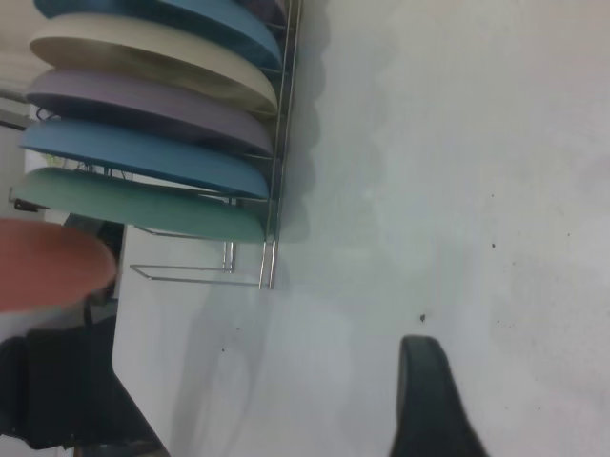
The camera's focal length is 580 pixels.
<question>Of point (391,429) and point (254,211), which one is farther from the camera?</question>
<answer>point (254,211)</answer>
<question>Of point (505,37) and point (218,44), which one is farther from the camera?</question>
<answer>point (218,44)</answer>
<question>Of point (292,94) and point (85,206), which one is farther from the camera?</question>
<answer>point (292,94)</answer>
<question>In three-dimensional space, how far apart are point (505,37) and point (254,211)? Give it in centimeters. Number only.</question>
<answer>23.5</answer>
